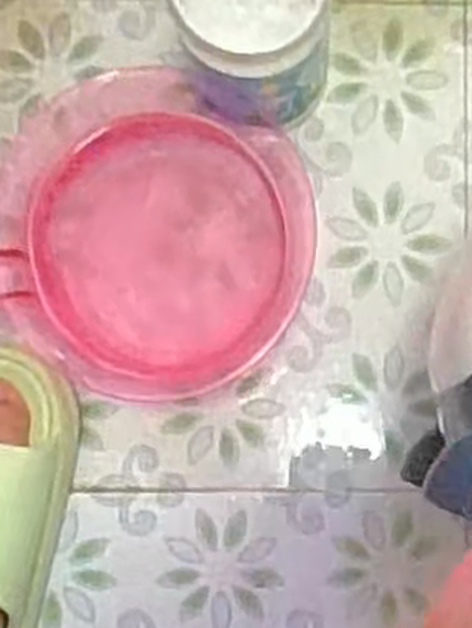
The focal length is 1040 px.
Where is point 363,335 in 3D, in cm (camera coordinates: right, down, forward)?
(7.8, 1.3, 63.8)

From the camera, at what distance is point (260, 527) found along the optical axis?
24.44 inches

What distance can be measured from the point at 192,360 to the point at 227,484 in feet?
0.254

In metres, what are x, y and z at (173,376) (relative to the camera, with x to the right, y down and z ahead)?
(-0.037, 0.037, 0.622)

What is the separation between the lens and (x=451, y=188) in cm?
64.8

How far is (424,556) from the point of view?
605 mm

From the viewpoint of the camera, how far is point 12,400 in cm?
61.5

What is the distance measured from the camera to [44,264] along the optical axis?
24.35 inches

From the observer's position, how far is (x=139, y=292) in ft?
2.046

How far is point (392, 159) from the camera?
2.147 ft

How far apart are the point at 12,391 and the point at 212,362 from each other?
115 mm

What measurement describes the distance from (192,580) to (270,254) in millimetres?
199

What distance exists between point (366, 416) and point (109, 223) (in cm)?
18.8

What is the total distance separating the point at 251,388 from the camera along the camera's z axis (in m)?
0.635

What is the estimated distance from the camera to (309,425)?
0.630 meters

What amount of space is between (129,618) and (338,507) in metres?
0.142

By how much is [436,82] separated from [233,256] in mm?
171

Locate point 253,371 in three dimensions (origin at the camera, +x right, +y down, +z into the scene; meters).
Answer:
(0.011, 0.035, 0.634)
